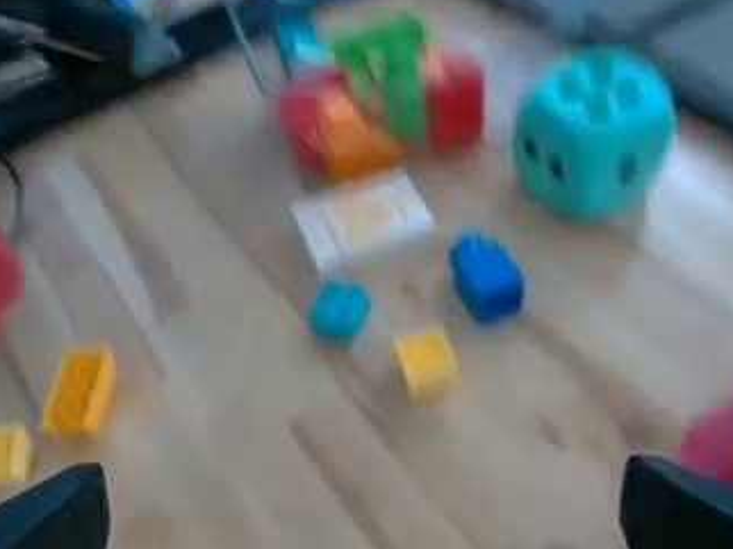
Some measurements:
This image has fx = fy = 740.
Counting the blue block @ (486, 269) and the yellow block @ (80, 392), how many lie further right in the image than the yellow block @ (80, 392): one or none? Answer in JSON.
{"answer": "one"}
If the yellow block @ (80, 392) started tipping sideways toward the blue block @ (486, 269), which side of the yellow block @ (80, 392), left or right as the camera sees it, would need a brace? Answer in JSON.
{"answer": "right"}
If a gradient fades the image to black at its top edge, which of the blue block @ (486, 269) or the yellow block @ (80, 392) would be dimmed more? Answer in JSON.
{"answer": "the blue block"}
